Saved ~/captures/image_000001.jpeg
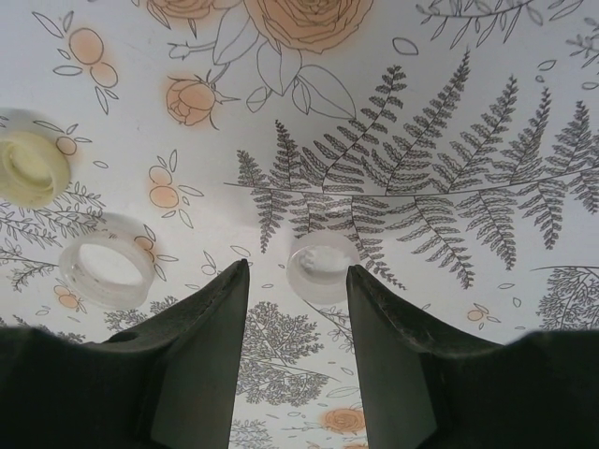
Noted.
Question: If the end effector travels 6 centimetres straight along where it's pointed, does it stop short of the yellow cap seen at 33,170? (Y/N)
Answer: N.

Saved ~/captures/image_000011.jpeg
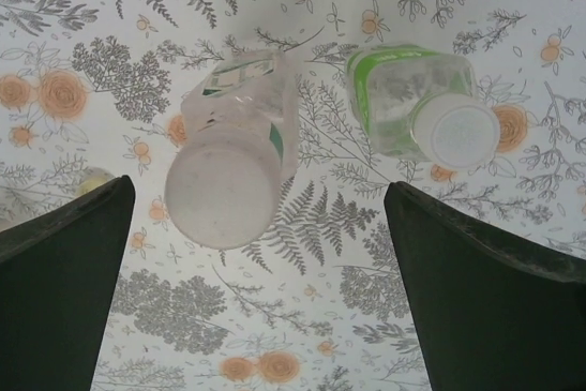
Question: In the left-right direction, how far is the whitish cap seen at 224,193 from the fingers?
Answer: Maybe 1.1 centimetres to the left.

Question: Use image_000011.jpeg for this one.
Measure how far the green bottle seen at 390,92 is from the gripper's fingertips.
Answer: The fingertips are 10.6 centimetres from the green bottle seen at 390,92.

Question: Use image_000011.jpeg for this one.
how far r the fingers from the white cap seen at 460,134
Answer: 9.0 centimetres from the fingertips.

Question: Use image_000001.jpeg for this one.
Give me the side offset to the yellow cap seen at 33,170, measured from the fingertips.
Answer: 11.2 centimetres to the left.

